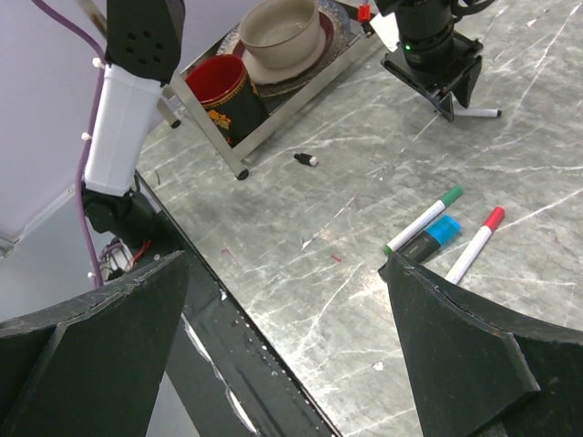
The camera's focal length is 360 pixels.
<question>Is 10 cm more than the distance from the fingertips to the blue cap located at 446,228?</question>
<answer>no</answer>
